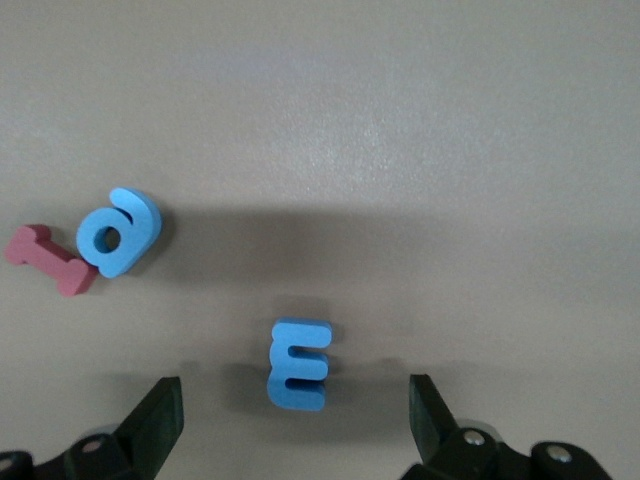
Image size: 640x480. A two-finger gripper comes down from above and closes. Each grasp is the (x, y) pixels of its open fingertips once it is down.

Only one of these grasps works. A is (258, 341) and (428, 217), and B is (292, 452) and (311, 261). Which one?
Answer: B

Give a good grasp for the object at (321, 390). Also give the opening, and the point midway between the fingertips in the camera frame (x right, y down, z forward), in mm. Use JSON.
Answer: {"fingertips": [[244, 356], [355, 363]], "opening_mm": 46, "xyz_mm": [-9, 49, 160]}

